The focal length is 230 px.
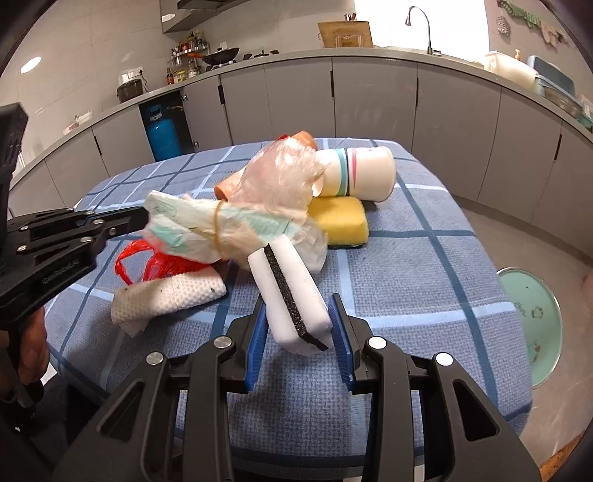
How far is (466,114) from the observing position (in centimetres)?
70.8

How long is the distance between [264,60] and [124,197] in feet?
3.756

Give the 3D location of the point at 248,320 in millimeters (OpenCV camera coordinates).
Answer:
(-21, 33, 94)

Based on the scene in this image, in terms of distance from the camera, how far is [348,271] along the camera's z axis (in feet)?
0.662

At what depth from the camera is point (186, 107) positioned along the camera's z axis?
1.492m

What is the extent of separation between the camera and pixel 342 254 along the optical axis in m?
0.219

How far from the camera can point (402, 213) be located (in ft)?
0.841

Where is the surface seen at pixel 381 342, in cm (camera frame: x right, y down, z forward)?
(3.1, 3.6, 7.4)

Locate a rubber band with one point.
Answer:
[215, 227]

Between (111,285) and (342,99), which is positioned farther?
(342,99)

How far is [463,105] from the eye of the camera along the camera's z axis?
69.1 cm

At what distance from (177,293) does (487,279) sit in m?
0.290

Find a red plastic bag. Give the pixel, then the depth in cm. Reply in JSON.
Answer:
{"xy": [156, 263], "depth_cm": 19.0}

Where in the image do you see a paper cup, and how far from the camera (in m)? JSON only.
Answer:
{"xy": [360, 172], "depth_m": 0.226}

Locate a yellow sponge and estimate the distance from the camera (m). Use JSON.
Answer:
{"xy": [341, 219], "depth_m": 0.214}

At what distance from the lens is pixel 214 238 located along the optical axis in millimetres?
158

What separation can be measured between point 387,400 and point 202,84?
187.2 centimetres

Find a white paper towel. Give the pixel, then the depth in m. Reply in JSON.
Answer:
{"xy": [171, 297], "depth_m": 0.167}

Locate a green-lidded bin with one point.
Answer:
[534, 315]

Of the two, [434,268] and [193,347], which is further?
[434,268]

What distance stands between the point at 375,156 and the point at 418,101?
0.945 metres

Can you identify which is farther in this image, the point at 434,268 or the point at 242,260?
the point at 434,268

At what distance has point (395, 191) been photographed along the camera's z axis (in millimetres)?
293
